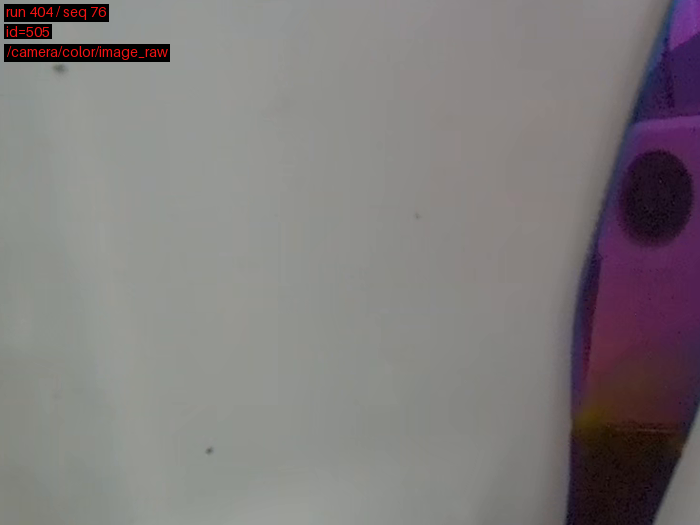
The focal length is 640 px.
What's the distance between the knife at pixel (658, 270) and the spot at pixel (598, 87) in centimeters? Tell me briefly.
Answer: Just about 2.2 cm.
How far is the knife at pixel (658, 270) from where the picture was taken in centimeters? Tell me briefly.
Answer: Roughly 7.2 cm.
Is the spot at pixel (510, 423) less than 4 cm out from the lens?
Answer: no
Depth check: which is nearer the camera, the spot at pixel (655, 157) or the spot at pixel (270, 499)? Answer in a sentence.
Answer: The spot at pixel (655, 157) is nearer.
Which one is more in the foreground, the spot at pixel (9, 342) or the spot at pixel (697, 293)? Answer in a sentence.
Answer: Pretty sure it's the spot at pixel (697, 293).
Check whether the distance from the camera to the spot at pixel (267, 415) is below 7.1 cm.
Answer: no
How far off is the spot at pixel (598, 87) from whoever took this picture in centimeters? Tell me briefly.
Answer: Approximately 7.4 cm.
